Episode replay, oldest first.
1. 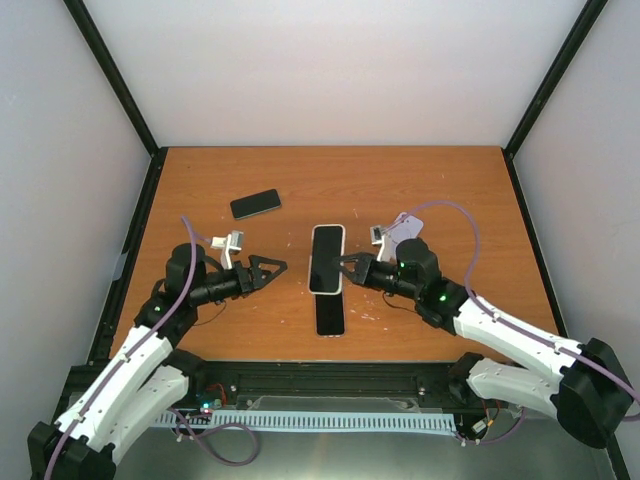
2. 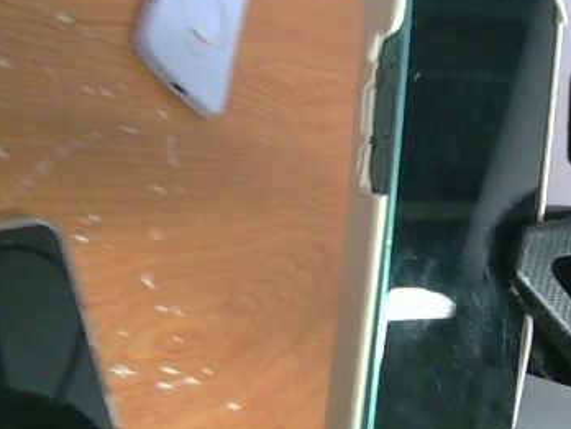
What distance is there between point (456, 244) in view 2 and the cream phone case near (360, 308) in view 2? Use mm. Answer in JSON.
{"value_mm": 35}
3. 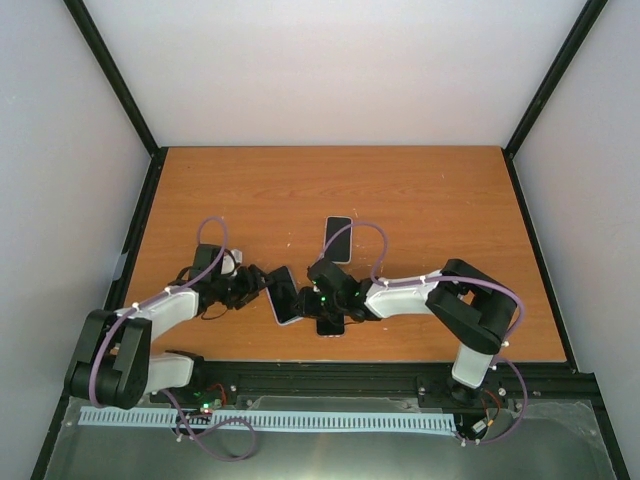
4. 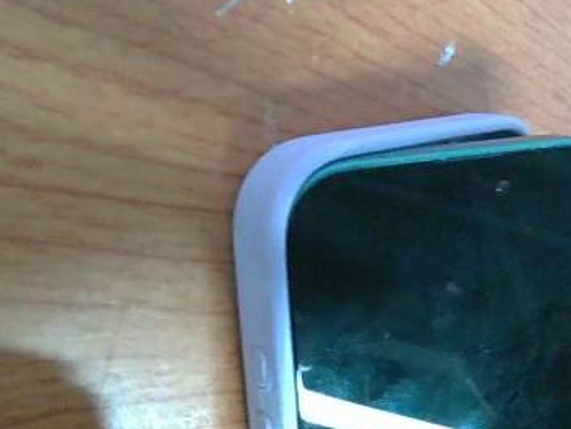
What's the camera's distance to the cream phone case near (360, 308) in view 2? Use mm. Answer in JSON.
{"value_mm": 148}
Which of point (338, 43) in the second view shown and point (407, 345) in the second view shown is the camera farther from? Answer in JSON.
{"value": "point (338, 43) in the second view shown"}
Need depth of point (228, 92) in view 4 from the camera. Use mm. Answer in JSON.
{"value_mm": 102}
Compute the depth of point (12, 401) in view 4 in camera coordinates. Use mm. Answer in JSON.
{"value_mm": 90}
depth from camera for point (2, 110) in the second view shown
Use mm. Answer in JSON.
{"value_mm": 321}
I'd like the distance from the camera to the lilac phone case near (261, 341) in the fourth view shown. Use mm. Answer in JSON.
{"value_mm": 101}
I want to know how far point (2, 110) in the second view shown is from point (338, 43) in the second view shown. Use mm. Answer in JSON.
{"value_mm": 440}
